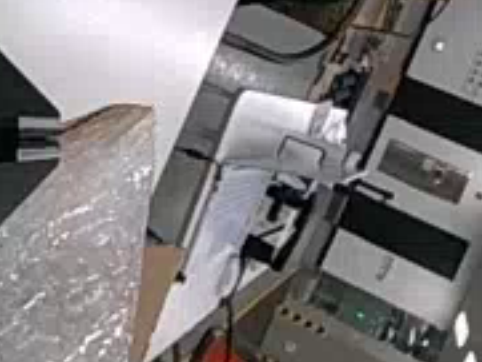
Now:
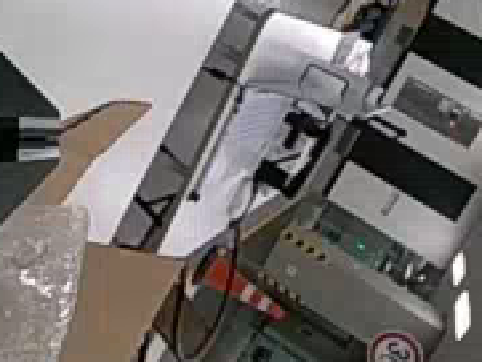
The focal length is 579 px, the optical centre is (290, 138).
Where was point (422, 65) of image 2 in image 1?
[401, 126]
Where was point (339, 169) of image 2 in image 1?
[331, 237]
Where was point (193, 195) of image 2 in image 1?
[179, 277]
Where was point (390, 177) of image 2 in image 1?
[381, 241]
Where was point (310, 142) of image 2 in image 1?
[293, 213]
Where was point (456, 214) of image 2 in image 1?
[452, 272]
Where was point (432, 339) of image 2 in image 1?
out of view
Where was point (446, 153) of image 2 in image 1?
[435, 211]
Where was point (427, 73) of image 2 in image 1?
[407, 134]
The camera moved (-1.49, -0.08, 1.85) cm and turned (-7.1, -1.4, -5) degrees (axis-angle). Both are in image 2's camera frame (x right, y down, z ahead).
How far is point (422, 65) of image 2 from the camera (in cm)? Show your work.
Same point in image 1: (401, 126)
Lens distortion: small
Corrected for the turn = (401, 126) rotated by (7.1, 1.4, 5) degrees = (421, 64)
Shift in x = 421 - 422 = -1 px, too small to triangulate
Estimated depth ≈ 1000.1 cm
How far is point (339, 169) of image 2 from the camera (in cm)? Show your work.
Same point in image 1: (331, 237)
Lens distortion: small
Corrected for the turn = (331, 237) rotated by (7.1, 1.4, 5) degrees = (339, 168)
Shift in y = 168 - 169 = -1 px, too small to triangulate
Estimated depth ≈ 1041.5 cm
